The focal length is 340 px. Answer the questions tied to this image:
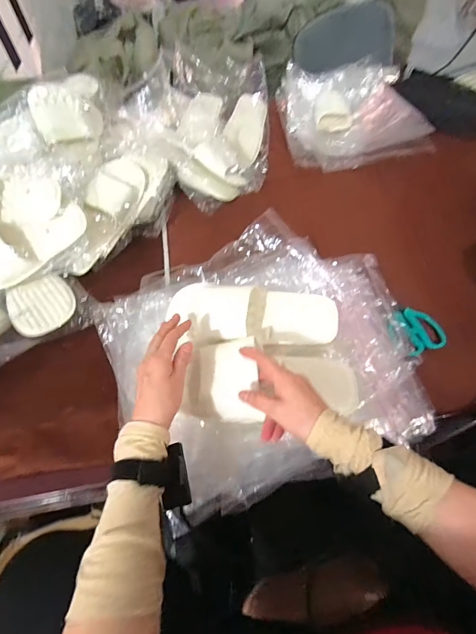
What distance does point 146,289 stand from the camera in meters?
0.629

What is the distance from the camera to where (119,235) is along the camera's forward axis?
681mm

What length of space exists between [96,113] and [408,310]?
0.777 metres

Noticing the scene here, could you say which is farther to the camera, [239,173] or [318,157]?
[318,157]

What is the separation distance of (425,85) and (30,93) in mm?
1111

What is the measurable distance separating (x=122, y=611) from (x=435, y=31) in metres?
1.437

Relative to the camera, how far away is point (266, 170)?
2.774 feet

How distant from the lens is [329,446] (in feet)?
1.147

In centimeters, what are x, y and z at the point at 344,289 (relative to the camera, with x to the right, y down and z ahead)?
(18.2, -4.7, 57.6)

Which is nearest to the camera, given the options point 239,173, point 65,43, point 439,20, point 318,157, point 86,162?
point 86,162

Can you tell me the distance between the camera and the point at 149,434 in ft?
1.178

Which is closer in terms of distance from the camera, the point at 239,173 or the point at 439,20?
the point at 239,173

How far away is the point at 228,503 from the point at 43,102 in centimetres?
81.6

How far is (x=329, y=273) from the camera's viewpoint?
1.902 feet

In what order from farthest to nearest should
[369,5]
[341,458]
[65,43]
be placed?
[65,43], [369,5], [341,458]

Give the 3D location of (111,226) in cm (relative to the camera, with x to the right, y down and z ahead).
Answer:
(-25.1, -17.9, 66.9)

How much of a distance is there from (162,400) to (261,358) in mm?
130

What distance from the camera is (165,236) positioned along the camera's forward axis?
721mm

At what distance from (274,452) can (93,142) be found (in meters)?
0.695

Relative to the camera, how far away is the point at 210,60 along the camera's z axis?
1737 mm

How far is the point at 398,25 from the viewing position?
2.128 m

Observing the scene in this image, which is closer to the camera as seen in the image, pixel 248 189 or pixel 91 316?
pixel 91 316

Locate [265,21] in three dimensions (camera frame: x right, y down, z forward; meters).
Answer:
(0.154, -1.628, 1.860)
